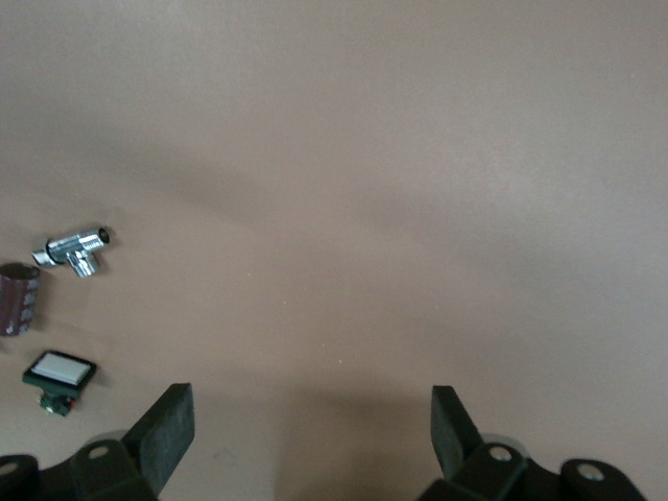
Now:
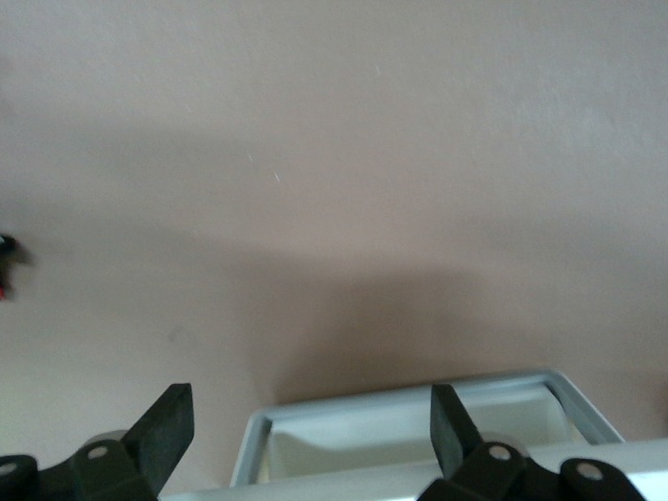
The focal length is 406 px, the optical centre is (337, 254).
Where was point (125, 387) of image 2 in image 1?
hidden
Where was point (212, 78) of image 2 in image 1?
[311, 287]
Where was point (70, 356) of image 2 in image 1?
hidden
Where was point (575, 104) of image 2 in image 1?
[561, 353]
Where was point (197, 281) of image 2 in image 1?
[253, 419]
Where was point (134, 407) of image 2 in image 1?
out of view
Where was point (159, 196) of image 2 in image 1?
[240, 357]
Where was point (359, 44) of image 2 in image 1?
[428, 288]
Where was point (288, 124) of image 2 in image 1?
[360, 328]
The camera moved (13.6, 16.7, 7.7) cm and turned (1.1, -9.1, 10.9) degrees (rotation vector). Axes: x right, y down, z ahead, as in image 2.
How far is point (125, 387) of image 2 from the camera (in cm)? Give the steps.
Match in image 1: hidden, so can't triangulate
Depth by eye ~ 39.1 cm
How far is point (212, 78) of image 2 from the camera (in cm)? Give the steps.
Match in image 1: (311, 287)
Lens distortion: small
Without the rotation = (311, 287) rotated by (-1.1, 9.1, -10.9) degrees = (383, 293)
Shift in y = 293 - 78 = 215 px
Pixels from centre = 293 - 254 = 39 px
Depth = (focal length * move down - pixels from centre * move ahead) / shift = (406 * 16.7 - 39 * 7.7) / 215 = (6780.2 - 300.3) / 215 = 6479.9 / 215 = 30.1 cm
